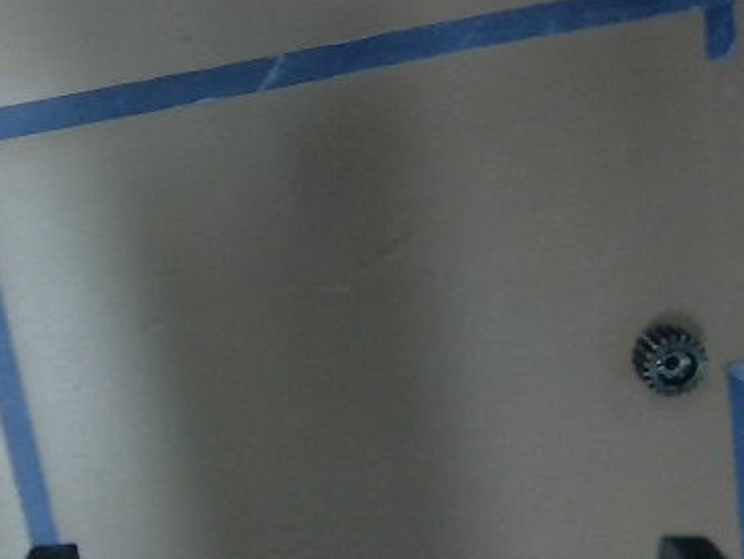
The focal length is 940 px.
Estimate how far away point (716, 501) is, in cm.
32.7
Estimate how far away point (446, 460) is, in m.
0.322
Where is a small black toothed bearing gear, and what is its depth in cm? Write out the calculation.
Pixel: (671, 358)
Edge pixels: (642, 332), (696, 386)
Size in pixels = √((696 − 642)² + (386 − 332)²) = 76 px
Physical size ≈ 2.5 cm
Depth = focal length × physical size ÷ size in pixels = 940 × 2.5 ÷ 76 = 30.9 cm
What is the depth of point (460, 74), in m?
0.295
